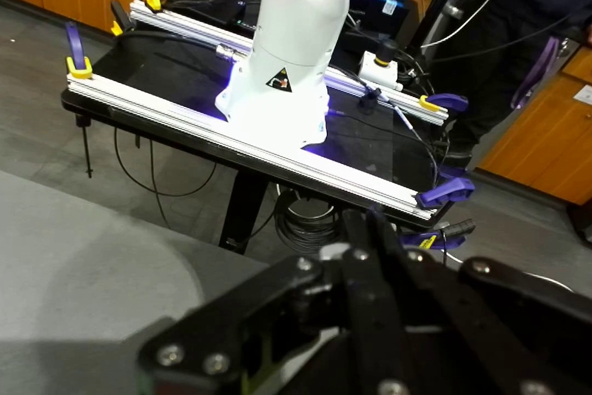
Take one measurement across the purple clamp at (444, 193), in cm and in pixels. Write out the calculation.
True span ≈ 8.1 cm
Opposite edges: (418, 203), (473, 184)
Span in the image = sqrt((473 - 418)^2 + (203 - 184)^2) = 58 px
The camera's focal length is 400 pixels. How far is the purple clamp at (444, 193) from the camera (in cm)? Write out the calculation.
Distance = focal length * true span / span in the image = 400 * 8.1 / 58 = 55.9 cm
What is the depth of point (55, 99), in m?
1.681
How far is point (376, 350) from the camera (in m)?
0.079
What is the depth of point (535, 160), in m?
2.029
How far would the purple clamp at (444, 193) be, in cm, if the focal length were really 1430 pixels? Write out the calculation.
Distance = focal length * true span / span in the image = 1430 * 8.1 / 58 = 199.7 cm
